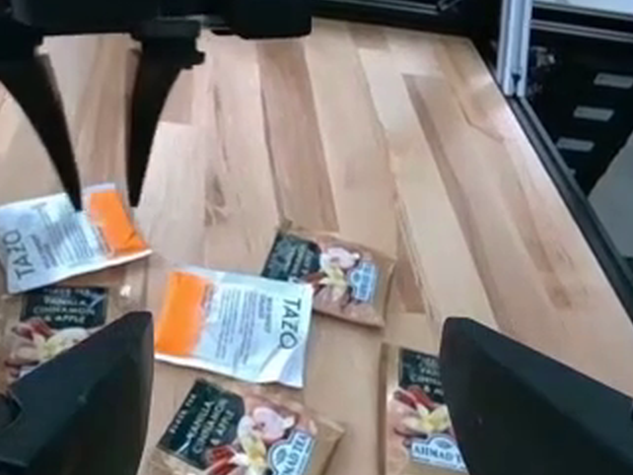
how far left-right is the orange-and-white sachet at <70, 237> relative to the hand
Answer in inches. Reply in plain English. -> To line the gripper up with the orange-and-white sachet at <70, 237>, it needs to move 4.6 inches to the left.
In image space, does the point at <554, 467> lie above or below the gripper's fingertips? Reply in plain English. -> The point at <554, 467> appears below the gripper's fingertips in the image.
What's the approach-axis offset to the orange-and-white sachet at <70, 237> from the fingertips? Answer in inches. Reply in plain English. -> The axial distance from the jaws to the orange-and-white sachet at <70, 237> is 9.9 inches.
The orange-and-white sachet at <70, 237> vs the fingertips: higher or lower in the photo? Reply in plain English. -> The orange-and-white sachet at <70, 237> is higher in the photo.
